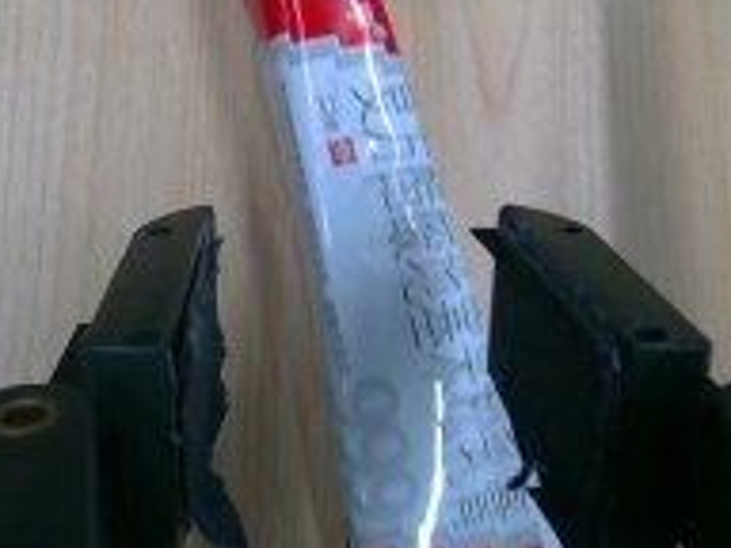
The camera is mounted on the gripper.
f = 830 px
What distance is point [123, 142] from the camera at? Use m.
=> Roughly 0.129 meters.
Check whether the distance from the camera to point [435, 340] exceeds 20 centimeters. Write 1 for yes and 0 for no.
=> 0
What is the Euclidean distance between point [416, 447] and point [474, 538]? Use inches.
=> About 0.6 inches.
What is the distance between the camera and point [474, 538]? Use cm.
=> Its depth is about 12.3 centimeters.
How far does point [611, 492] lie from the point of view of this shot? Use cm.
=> It's 7.5 centimeters away.
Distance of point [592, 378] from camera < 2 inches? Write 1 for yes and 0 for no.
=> 0
